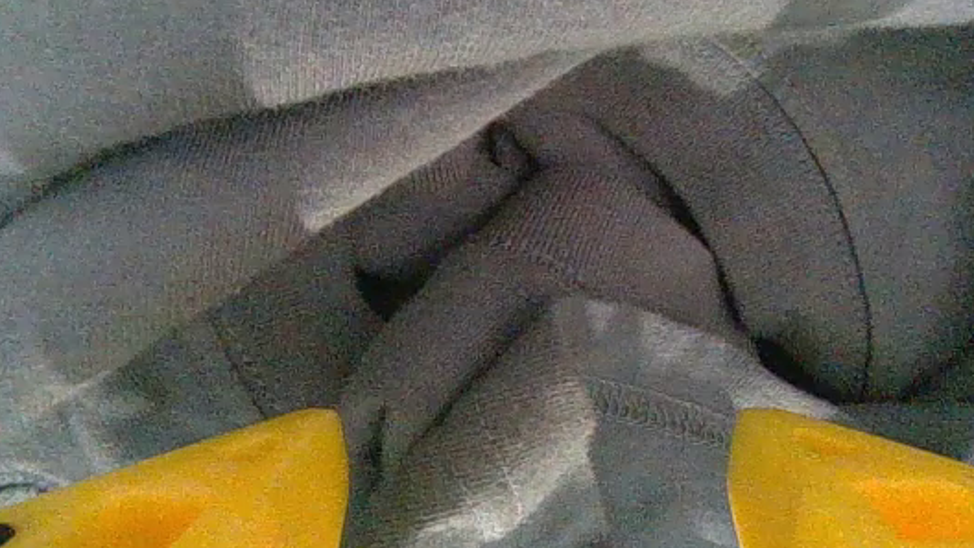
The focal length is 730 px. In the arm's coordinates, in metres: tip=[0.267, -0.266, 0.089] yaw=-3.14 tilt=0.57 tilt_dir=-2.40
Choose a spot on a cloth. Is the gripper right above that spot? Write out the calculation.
Cloth: pixel (650, 89)
Going straight down, the gripper lands at: (500, 410)
Offset right in the picture ~ 0.038 m
Offset up in the picture ~ 0.047 m
Picture right, in the arm's axes = (cos(yaw), sin(yaw)) = (cos(-3.14), sin(-3.14)) = (-1.000, -0.002)
Picture up, in the arm's axes = (-sin(yaw), cos(yaw)) = (0.002, -1.000)
Move = offset right * picture right + offset up * picture up = 0.038 * (-1.000, -0.002) + 0.047 * (0.002, -1.000) = (-0.038, -0.047) m
Goal = tip + move = (0.267, -0.266) + (-0.038, -0.047) = (0.229, -0.313) m
Length of the move = sqrt((-0.038)**2 + (-0.047)**2) = 0.060 m
Lined up (within 0.02 m)? 0.060 >= 0.02, so no
